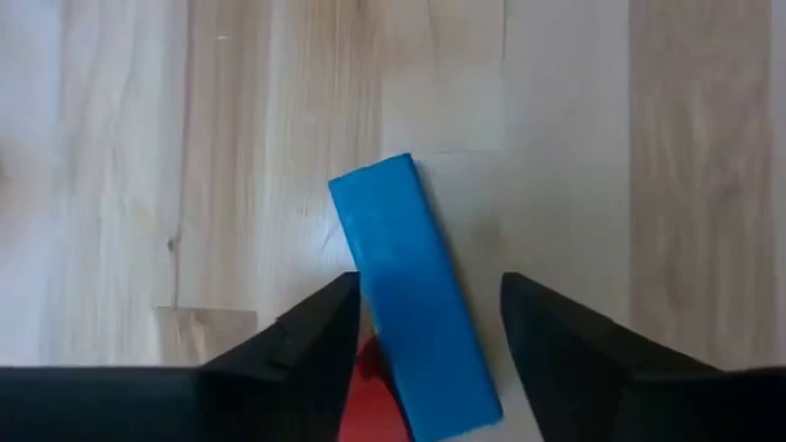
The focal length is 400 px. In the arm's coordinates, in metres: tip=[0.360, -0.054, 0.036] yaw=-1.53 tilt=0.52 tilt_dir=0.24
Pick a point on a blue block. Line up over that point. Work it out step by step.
Blue block: at (412, 319)
Spot straight below the gripper: (434, 293)
Gap right in the image ≈ -0.007 m
Gap up in the image ≈ -0.008 m
Image right, in the arm's axes = (cos(yaw), sin(yaw)) = (cos(-1.53), sin(-1.53)) = (0.041, -0.999)
Image up, in the arm's axes = (-sin(yaw), cos(yaw)) = (0.999, 0.041)
Move = gap right × image right + gap up × image up = -0.007 × (0.041, -0.999) + (-0.008) × (0.999, 0.041) = (-0.008, 0.007) m
Target = tip + move = (0.360, -0.054) + (-0.008, 0.007) = (0.352, -0.047) m
Length of the move = √((-0.008)² + 0.007²) = 0.011 m
Lined up before moving (within 0.02 m)? 0.011 < 0.02, so yes
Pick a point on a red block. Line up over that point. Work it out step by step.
Red block: at (366, 391)
Spot straight below the gripper: (434, 293)
Gap right in the image ≈ -0.022 m
Gap up in the image ≈ -0.031 m
Image right, in the arm's axes = (cos(yaw), sin(yaw)) = (cos(-1.53), sin(-1.53)) = (0.041, -0.999)
Image up, in the arm's axes = (-sin(yaw), cos(yaw)) = (0.999, 0.041)
Move = gap right × image right + gap up × image up = -0.022 × (0.041, -0.999) + (-0.031) × (0.999, 0.041) = (-0.032, 0.021) m
Target = tip + move = (0.360, -0.054) + (-0.032, 0.021) = (0.328, -0.033) m
Length of the move = √((-0.032)² + 0.021²) = 0.038 m
Lined up before moving (within 0.02 m)? 0.038 ≥ 0.02, so no
